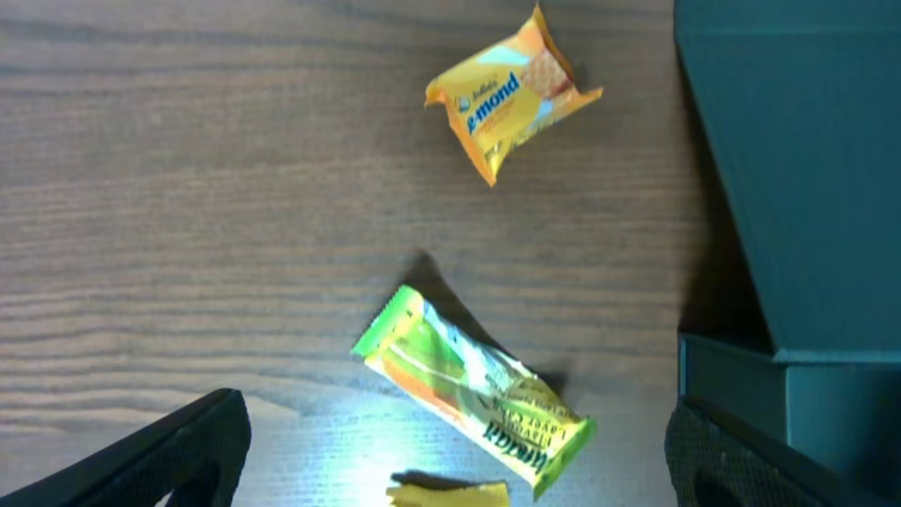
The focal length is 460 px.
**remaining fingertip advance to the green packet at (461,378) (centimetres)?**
It's 10.7 cm.

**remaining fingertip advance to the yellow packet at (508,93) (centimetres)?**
It's 16.8 cm.

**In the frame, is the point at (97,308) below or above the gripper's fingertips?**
In the frame, the point at (97,308) is above the gripper's fingertips.

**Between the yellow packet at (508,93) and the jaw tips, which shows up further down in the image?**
The jaw tips are further down in the image.

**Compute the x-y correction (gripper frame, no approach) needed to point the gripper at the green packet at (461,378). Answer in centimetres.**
You'd move 0.4 cm right and 8.4 cm down.

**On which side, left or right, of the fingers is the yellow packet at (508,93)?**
For the yellow packet at (508,93), it's right.

